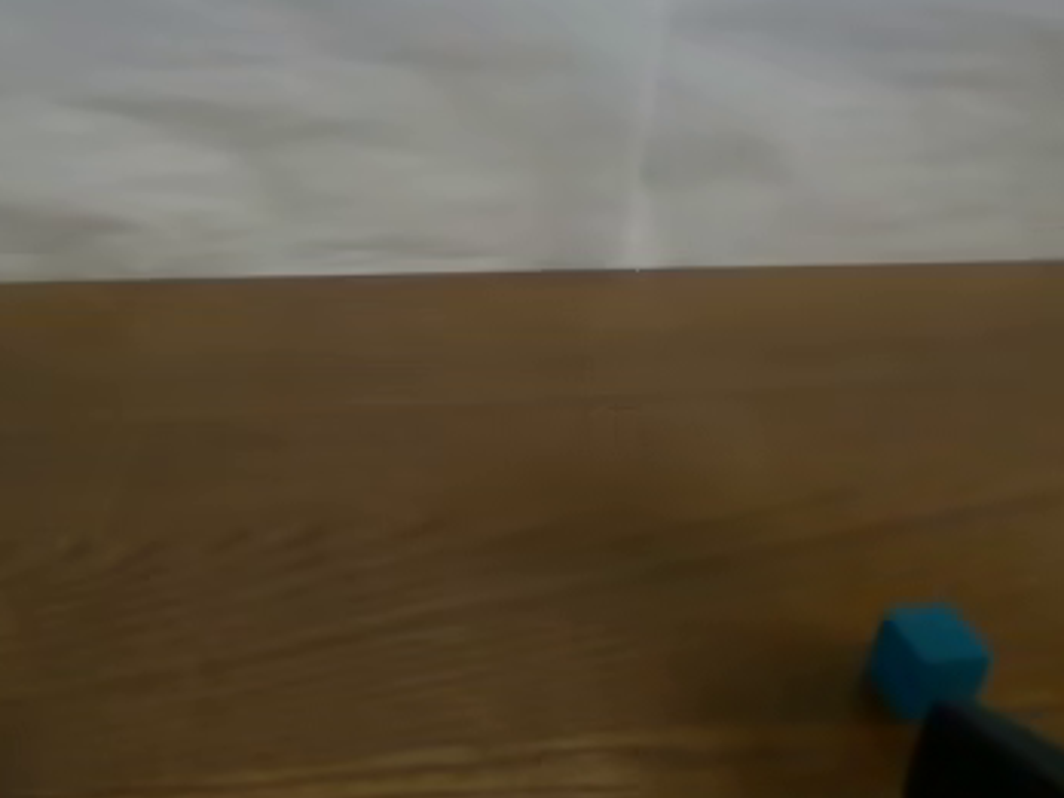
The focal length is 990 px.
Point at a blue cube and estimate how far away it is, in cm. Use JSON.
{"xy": [927, 661], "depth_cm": 33.1}
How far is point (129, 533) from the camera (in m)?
0.41
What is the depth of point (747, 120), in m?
0.64
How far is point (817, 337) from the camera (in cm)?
60.0
